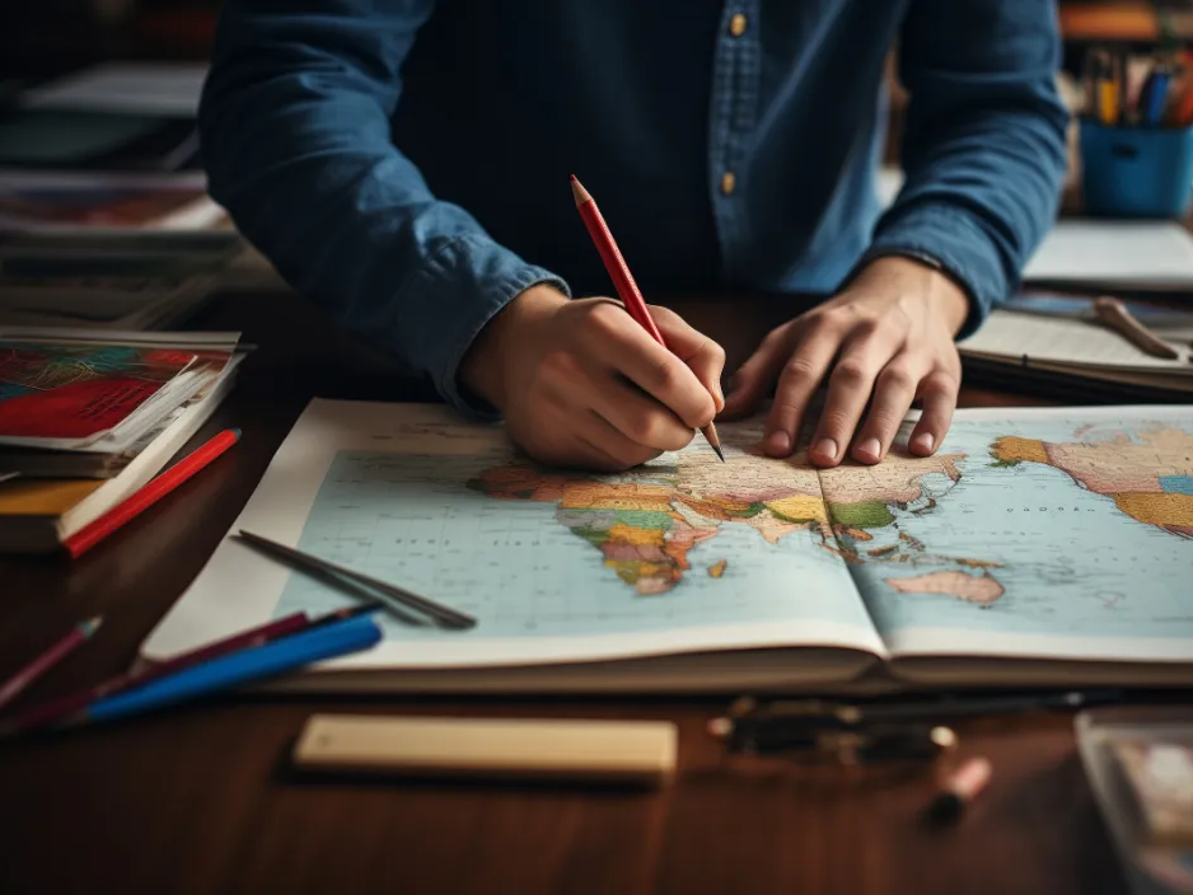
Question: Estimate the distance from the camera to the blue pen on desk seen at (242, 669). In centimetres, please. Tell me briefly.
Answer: It's roughly 68.5cm from the lens.

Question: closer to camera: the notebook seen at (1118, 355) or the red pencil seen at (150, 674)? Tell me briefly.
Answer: Looks like the red pencil.

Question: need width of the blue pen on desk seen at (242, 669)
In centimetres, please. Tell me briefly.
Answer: I'd put it at 1.2cm.

